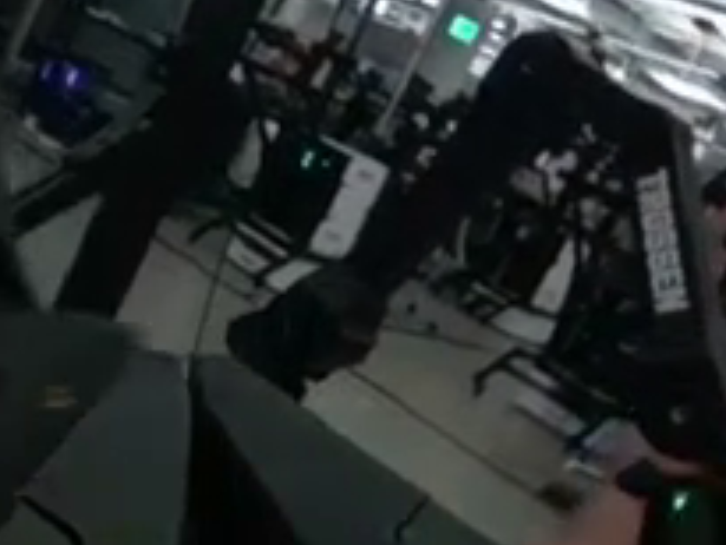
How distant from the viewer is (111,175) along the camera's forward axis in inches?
27.32

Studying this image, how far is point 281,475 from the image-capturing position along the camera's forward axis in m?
0.080

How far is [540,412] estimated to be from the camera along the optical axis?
512.1 centimetres

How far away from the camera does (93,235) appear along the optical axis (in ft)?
2.322

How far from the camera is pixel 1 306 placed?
28.7 centimetres

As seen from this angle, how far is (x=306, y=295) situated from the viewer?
920 mm

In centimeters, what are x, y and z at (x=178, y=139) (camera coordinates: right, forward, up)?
(-11.6, 71.2, 8.3)

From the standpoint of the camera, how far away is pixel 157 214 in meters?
0.724

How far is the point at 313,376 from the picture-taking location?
0.939 m

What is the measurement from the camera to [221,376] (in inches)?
3.93
